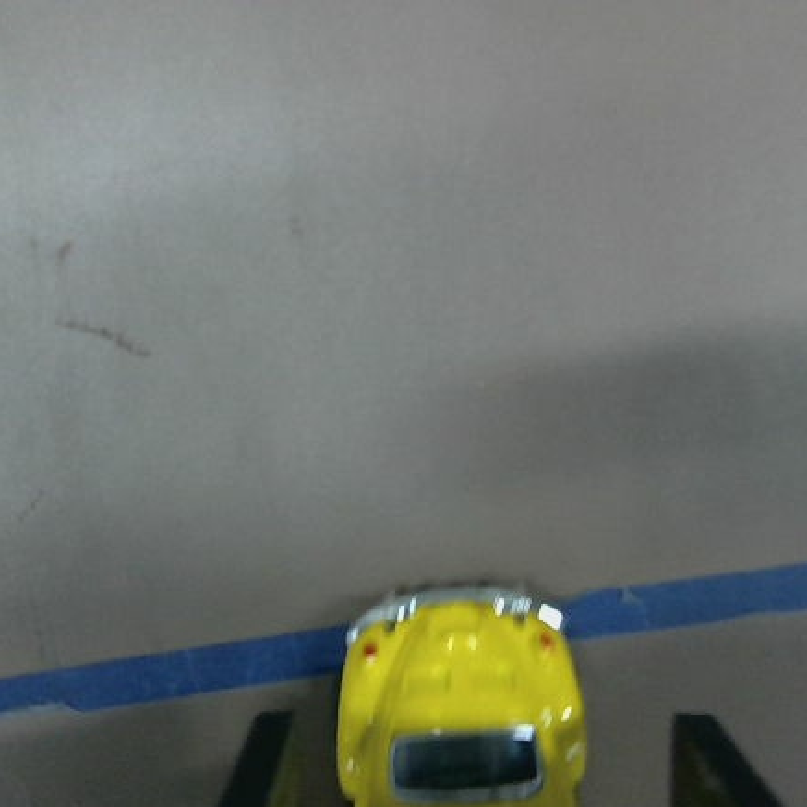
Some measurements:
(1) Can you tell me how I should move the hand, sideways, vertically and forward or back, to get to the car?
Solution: left 4 mm, then up 11 mm, then back 12 mm
